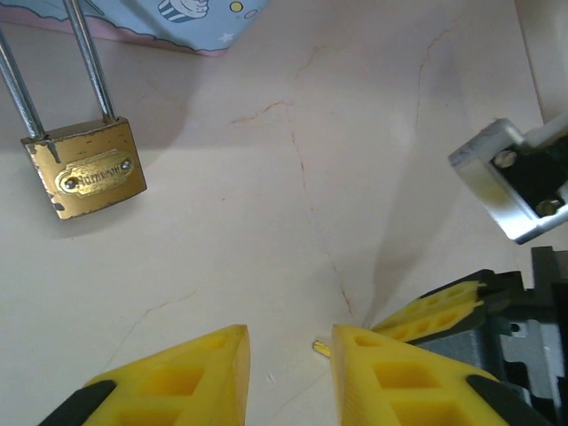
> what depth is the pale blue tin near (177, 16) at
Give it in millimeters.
129 mm
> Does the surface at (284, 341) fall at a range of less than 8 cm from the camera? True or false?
false
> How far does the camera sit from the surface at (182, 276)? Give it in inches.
5.4 in
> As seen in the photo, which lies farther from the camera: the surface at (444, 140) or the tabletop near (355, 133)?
the surface at (444, 140)
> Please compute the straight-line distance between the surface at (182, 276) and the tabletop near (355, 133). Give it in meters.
0.138 m
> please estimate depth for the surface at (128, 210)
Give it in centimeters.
12.9 cm
